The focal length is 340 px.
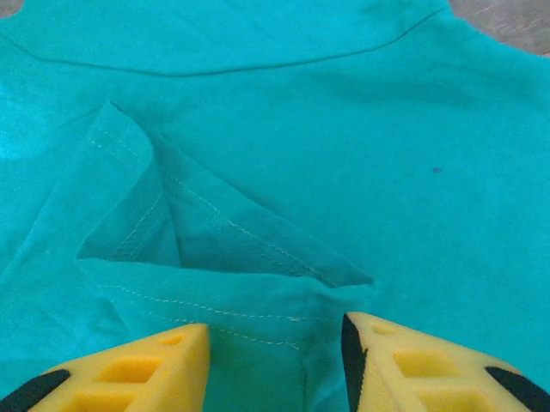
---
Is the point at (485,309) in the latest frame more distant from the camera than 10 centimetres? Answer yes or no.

yes

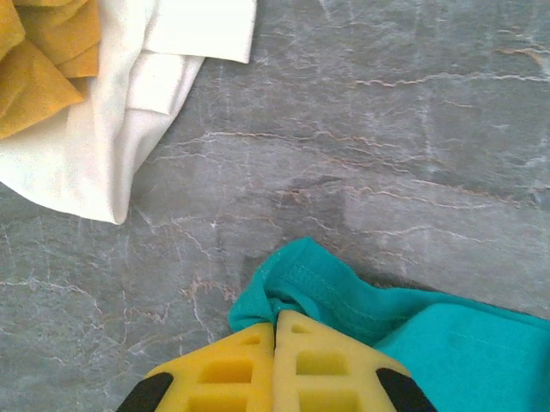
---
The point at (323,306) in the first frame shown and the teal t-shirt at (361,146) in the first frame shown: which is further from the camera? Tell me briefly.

The teal t-shirt at (361,146) in the first frame shown.

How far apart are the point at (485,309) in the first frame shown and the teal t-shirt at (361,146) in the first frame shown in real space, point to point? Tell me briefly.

roughly 8 centimetres

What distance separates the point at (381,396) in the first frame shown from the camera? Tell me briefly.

6 centimetres.

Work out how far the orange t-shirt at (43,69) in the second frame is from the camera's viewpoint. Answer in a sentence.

I'd estimate 11 centimetres.

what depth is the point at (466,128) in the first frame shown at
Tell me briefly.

About 13 centimetres.

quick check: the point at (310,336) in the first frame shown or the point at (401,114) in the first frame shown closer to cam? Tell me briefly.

Closer: the point at (310,336) in the first frame shown

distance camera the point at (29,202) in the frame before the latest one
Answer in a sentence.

That's 14 centimetres.

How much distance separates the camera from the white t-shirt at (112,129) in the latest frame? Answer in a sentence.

The depth is 12 centimetres.

